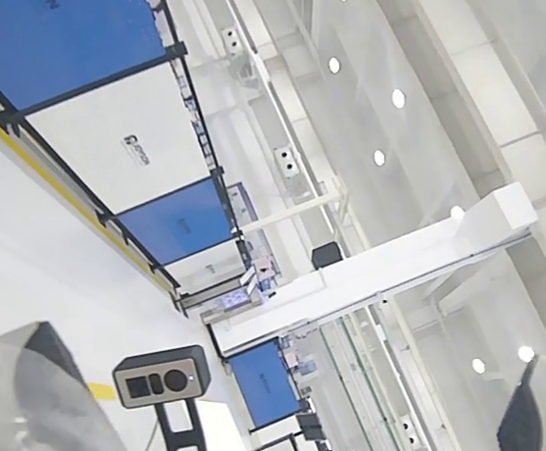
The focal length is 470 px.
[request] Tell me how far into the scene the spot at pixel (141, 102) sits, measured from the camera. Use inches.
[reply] approximately 121.5 inches
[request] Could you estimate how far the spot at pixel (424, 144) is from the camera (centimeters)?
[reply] approximately 600.4 centimeters
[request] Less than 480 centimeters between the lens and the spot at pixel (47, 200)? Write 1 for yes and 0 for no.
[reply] 1
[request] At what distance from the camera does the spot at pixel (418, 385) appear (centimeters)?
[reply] approximately 671.5 centimeters
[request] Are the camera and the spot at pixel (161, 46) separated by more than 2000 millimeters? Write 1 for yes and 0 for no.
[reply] 1
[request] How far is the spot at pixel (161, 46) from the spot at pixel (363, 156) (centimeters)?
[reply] approximately 484.3 centimeters
